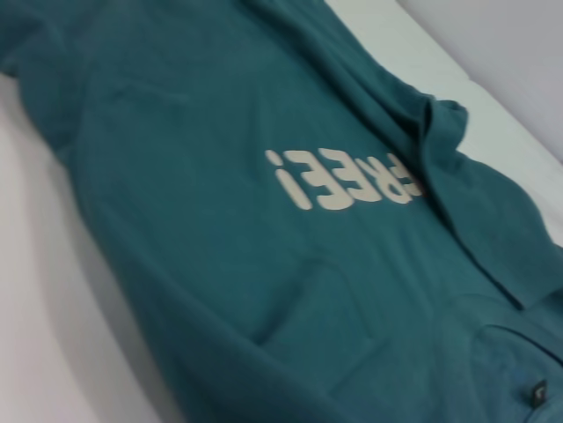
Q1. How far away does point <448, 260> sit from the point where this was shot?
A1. 38.2 centimetres

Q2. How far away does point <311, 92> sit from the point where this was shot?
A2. 45.3 centimetres

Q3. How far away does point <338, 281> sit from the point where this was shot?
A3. 28.8 centimetres

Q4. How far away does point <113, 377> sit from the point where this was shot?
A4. 19.2 centimetres

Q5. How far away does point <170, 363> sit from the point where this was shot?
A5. 20.1 centimetres

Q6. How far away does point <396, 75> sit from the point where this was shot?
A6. 63.5 centimetres

